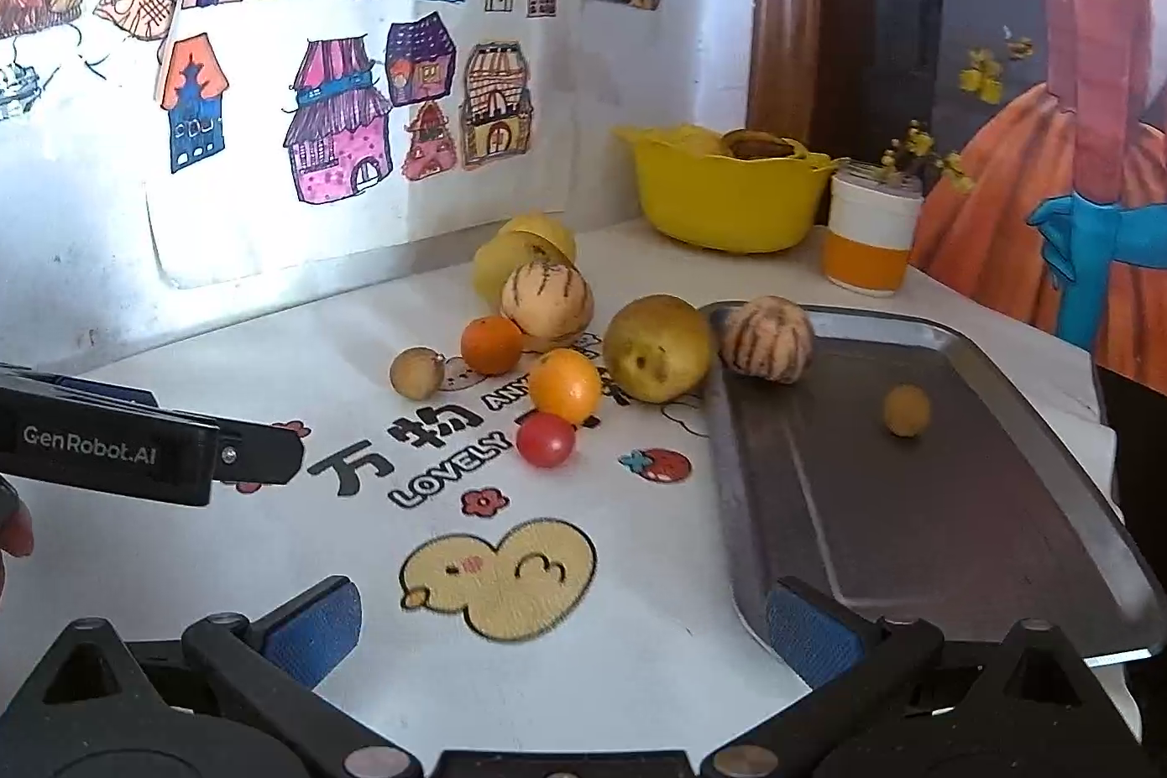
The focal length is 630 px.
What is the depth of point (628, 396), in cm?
31.1
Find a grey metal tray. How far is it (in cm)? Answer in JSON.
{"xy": [968, 524], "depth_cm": 22.7}
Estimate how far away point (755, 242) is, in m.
0.502
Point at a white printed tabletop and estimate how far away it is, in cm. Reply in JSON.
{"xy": [395, 681], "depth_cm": 16.8}
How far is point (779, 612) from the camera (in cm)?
11.7
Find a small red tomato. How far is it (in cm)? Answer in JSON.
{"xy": [546, 438], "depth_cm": 25.1}
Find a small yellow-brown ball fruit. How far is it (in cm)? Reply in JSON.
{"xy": [907, 409], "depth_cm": 27.4}
